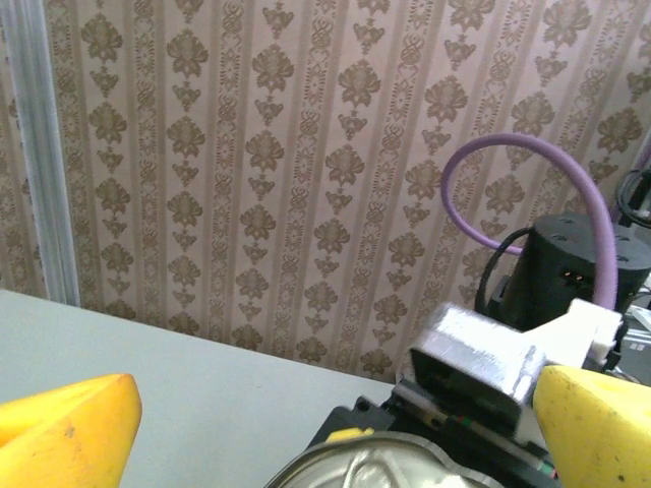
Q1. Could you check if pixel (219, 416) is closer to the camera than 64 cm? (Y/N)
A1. Y

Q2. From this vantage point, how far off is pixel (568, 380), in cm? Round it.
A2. around 8 cm

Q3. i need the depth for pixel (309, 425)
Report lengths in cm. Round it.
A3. around 28 cm

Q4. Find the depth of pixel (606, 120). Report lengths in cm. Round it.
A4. around 63 cm

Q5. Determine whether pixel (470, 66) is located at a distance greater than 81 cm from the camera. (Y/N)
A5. N

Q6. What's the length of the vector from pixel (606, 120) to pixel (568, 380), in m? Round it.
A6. around 0.71 m

